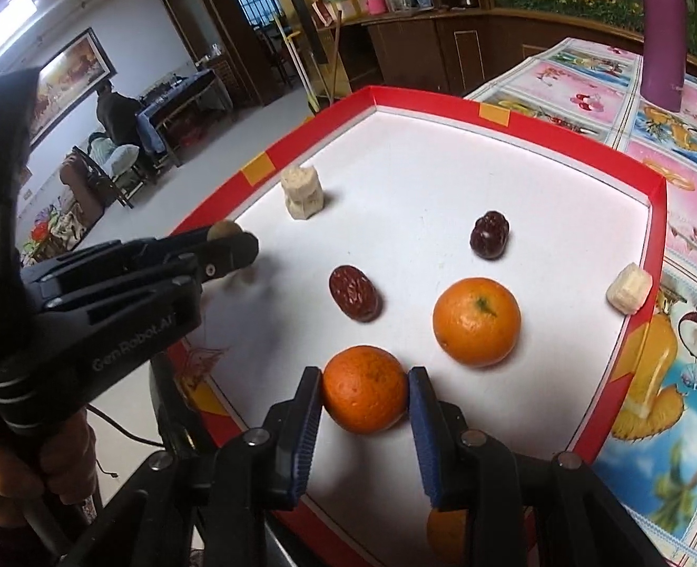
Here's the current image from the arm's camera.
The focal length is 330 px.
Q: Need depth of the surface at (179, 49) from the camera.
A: about 3320 millimeters
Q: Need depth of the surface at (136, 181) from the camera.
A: about 2871 millimeters
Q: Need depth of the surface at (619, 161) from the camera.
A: about 144 millimeters
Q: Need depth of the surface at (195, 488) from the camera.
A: about 62 millimeters
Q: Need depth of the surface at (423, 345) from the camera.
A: about 137 millimeters
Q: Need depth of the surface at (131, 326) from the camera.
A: about 76 millimeters
